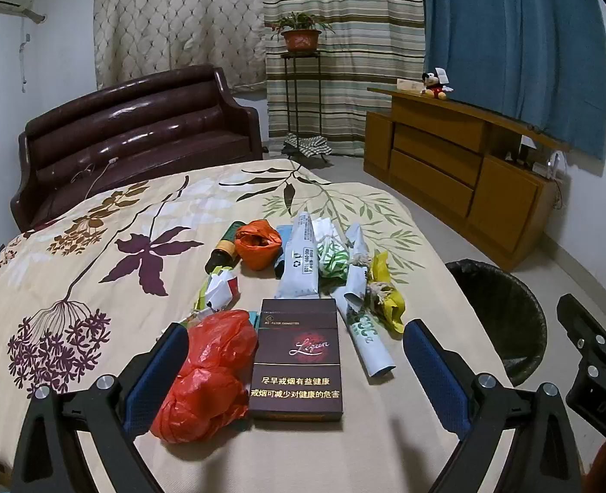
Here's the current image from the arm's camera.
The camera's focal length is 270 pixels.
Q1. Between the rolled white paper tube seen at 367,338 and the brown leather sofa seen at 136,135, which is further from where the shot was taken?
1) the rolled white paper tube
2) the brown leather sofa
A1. 2

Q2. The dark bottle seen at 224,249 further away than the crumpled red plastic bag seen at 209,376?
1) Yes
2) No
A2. 1

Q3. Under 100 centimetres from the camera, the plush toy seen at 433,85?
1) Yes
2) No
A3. 2

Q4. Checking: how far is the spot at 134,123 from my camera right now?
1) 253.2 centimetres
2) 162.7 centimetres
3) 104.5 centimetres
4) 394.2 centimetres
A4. 2

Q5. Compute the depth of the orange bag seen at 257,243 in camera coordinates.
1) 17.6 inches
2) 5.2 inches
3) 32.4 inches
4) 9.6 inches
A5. 4

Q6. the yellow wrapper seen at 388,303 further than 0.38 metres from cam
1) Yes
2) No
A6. 2

